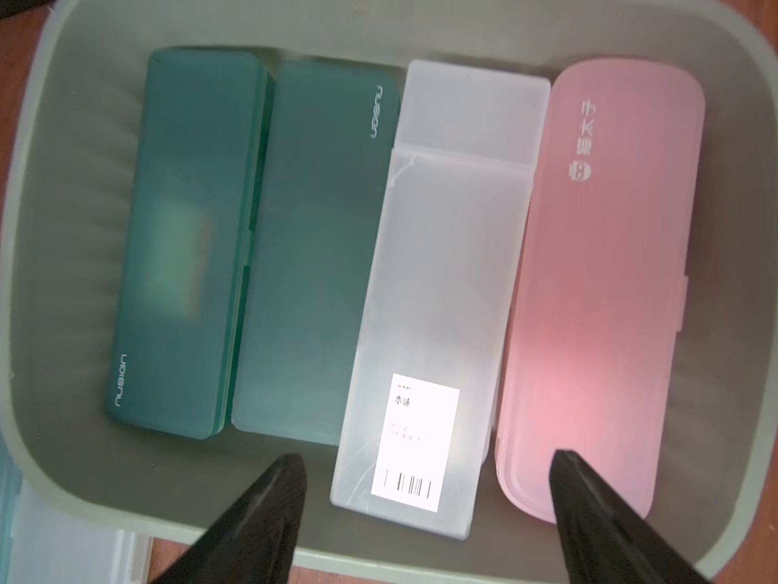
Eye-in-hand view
the shallow grey-green plastic storage box at [44, 211] less than 20 in from the end effector fingertips
=> Yes
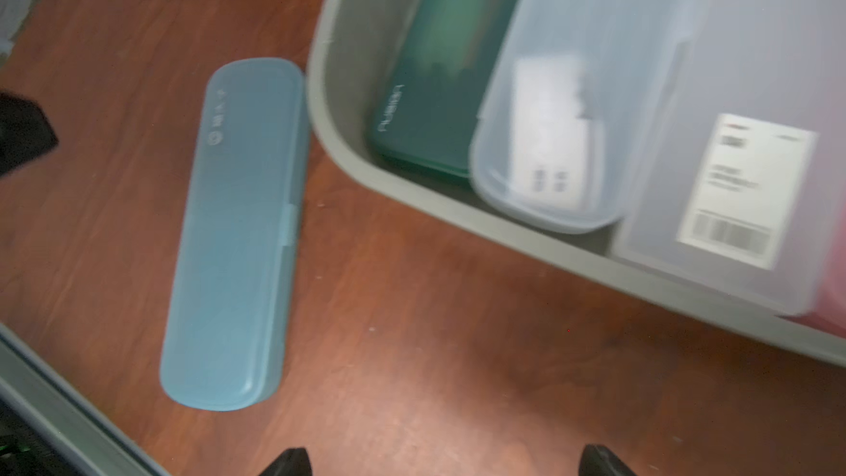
the storage box at [339, 124] less than 2.5 in from the end effector fingertips
=> No
